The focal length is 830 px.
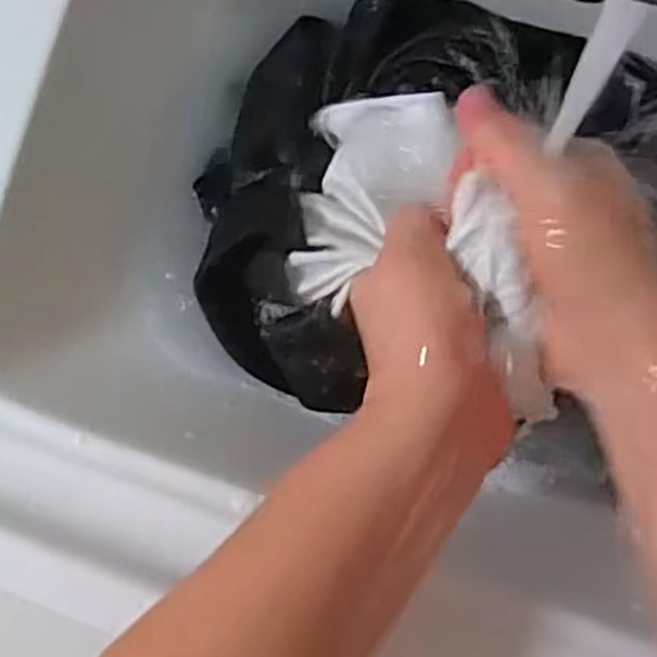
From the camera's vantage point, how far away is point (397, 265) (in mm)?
344

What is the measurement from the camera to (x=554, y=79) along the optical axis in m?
0.470

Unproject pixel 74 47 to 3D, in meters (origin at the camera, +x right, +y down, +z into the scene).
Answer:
(-0.129, -0.143, 0.400)

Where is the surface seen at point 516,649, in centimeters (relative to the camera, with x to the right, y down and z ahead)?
(7.6, 13.1, 37.9)

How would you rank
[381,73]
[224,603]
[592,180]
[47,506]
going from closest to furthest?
[224,603]
[592,180]
[47,506]
[381,73]

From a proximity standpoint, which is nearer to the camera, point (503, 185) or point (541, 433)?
point (503, 185)

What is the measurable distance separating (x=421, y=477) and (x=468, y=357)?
0.160 feet

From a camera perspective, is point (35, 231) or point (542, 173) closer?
point (542, 173)

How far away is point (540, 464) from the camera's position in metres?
0.462

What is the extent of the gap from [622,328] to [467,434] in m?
0.069

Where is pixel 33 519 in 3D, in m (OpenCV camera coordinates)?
(-0.136, 0.087, 0.382)

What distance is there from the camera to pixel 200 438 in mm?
424

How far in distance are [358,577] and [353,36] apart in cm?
26.8

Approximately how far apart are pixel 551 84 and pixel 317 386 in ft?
0.707

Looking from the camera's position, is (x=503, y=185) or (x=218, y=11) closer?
(x=503, y=185)

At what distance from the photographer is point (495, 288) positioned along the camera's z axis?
34.2 centimetres

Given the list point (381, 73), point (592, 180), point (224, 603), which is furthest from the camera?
point (381, 73)

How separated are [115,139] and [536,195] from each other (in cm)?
22.2

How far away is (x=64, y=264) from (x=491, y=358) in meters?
0.221

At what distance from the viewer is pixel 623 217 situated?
319mm

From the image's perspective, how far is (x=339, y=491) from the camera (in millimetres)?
311

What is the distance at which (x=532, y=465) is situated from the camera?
463 millimetres

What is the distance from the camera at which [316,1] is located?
45.8cm
